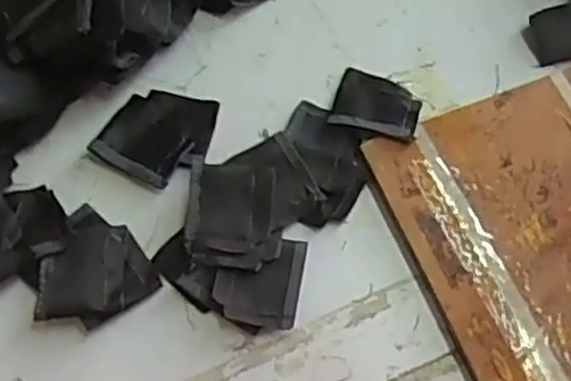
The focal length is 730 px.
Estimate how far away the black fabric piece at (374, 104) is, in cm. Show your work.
Edge pixels: (335, 93), (418, 120)
Actual span ≈ 5.5 cm
Apparent span = √((418 − 335)² + (120 − 93)²) = 87 px
Depth = focal length × actual span ÷ apparent span = 730 × 5.5 ÷ 87 = 46.1 cm
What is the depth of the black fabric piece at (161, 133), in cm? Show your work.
Edge pixels: (117, 111), (205, 155)
Actual span ≈ 6.0 cm
Apparent span = √((205 − 117)² + (155 − 111)²) = 98 px
Depth = focal length × actual span ÷ apparent span = 730 × 6.0 ÷ 98 = 44.7 cm
